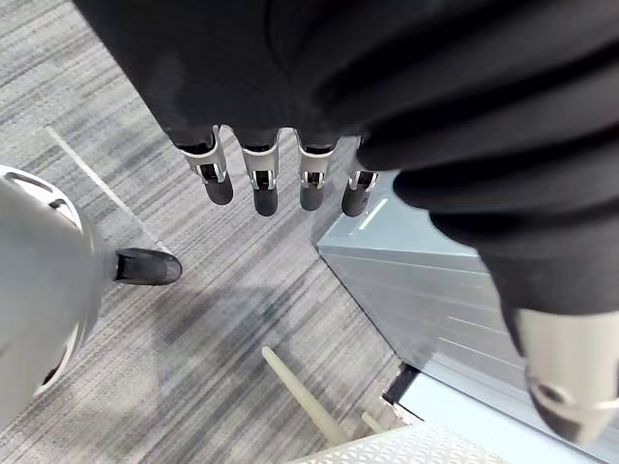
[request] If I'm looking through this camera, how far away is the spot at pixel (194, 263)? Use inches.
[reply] About 24.9in
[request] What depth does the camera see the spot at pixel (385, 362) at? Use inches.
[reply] About 35.6in
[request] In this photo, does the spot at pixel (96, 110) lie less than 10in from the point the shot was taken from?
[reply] No
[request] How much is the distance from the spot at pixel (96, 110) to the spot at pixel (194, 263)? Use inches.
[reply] About 14.1in
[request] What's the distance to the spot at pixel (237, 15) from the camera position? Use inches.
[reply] About 2.2in
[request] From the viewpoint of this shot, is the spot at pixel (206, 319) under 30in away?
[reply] Yes
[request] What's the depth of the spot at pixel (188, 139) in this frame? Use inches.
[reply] About 4.1in
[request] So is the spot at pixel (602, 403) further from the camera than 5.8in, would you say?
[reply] No
